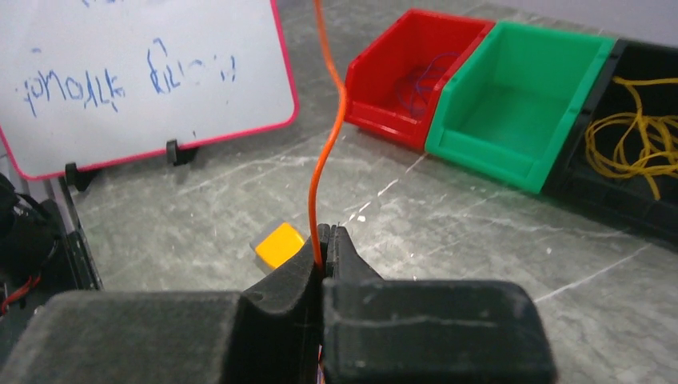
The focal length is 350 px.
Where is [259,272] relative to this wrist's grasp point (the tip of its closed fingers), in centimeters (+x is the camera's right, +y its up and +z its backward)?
(-8.2, -6.5, -20.5)

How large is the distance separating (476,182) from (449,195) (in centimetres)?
3.4

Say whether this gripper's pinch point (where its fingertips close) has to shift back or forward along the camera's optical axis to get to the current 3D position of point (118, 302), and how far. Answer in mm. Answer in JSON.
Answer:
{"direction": "back", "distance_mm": 117}

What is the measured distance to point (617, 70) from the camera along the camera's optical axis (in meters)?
0.357

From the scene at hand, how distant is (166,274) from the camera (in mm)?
374

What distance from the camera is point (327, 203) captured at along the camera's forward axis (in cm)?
39.1

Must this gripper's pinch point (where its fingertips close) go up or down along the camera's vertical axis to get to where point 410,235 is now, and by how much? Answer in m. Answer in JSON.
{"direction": "down", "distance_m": 0.026}

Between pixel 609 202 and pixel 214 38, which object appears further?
pixel 214 38

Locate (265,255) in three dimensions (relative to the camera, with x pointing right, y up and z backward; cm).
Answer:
(-7.8, -6.4, -33.9)

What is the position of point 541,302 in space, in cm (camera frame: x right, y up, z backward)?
(16.3, -9.3, -28.5)

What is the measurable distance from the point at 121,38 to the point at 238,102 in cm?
16.3

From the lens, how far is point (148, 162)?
0.498m

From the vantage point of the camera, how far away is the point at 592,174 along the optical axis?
0.347 m

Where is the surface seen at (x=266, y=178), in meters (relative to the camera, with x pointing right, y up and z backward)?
(-0.098, 0.014, -0.433)

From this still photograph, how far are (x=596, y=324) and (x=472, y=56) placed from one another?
0.912ft

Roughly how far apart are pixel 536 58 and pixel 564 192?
0.605 ft

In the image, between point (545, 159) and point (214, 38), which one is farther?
point (214, 38)

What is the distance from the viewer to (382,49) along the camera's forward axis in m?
0.439

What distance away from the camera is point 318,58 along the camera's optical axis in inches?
22.96

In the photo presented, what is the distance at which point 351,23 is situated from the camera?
25.02 inches

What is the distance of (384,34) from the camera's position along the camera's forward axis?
0.438 meters

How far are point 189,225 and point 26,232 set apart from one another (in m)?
0.168

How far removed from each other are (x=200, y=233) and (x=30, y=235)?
182 mm

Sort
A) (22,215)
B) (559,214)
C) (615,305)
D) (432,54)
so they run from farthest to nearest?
1. (432,54)
2. (22,215)
3. (559,214)
4. (615,305)

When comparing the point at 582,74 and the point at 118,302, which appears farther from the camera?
the point at 582,74

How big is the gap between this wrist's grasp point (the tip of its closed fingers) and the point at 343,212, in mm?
231

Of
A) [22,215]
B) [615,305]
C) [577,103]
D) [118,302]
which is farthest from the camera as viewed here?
[22,215]
